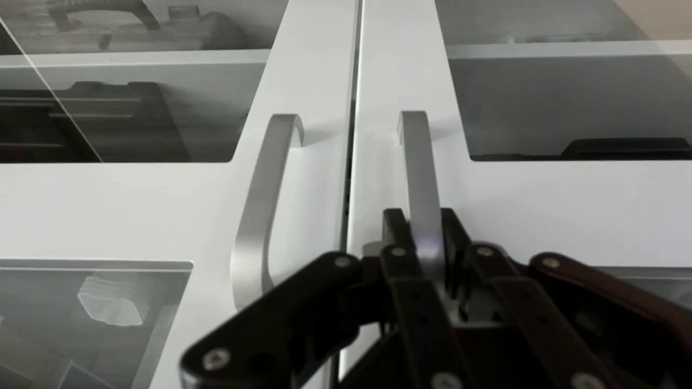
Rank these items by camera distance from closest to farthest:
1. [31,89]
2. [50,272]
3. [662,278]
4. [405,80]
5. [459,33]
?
[662,278]
[50,272]
[405,80]
[31,89]
[459,33]

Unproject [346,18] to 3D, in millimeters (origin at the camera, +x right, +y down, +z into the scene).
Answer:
(-2, -150, 334)

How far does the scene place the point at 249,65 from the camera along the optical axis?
401 mm

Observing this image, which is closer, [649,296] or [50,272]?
[649,296]

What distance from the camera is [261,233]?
0.153 metres

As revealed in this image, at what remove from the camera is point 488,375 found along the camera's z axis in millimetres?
81

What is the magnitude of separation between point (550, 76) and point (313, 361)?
0.390 meters

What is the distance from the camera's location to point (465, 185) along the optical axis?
7.85 inches

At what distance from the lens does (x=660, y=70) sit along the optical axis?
38.4 cm

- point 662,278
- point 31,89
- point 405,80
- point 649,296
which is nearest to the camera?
point 649,296

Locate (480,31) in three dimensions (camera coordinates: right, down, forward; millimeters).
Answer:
(191, -239, 575)

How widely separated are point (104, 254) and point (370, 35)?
234mm

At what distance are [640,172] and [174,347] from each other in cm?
23.0

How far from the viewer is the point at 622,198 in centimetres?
19.0

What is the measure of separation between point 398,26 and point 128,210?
0.235 m

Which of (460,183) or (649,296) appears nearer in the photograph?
(649,296)

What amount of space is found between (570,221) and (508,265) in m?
0.081

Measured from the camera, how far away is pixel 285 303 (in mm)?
100

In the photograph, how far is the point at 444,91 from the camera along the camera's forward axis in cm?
25.4

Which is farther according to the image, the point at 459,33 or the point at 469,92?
the point at 459,33

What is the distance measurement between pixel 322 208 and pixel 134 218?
0.307 feet

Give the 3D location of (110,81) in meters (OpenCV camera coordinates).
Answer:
(-0.251, -0.121, 0.419)

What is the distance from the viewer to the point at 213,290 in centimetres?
16.8
